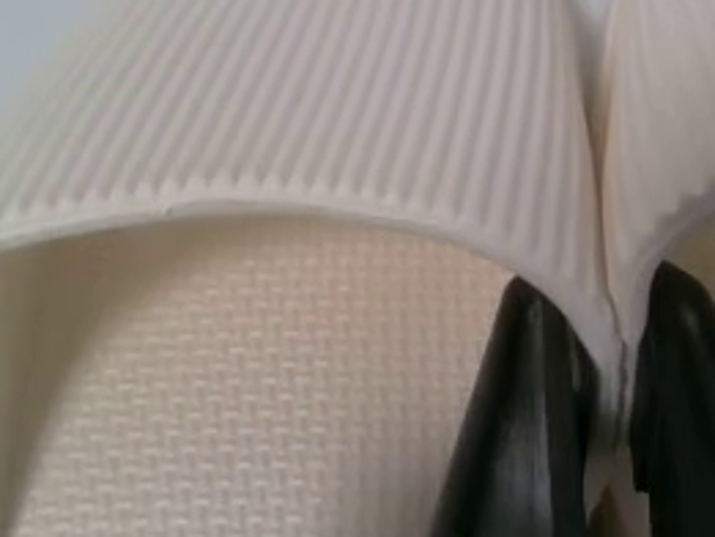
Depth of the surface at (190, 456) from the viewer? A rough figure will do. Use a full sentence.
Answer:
The z-distance from the camera to the surface at (190, 456) is 0.15 m.
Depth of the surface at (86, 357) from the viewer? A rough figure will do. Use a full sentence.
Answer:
The z-distance from the camera to the surface at (86, 357) is 0.16 m.
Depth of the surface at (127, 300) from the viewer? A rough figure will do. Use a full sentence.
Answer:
The z-distance from the camera to the surface at (127, 300) is 0.17 m.
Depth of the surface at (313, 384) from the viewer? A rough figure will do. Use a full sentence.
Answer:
The z-distance from the camera to the surface at (313, 384) is 0.16 m.
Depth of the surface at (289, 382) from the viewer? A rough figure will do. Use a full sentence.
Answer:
The z-distance from the camera to the surface at (289, 382) is 0.16 m.
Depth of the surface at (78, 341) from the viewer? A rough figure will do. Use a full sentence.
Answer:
The z-distance from the camera to the surface at (78, 341) is 0.16 m.
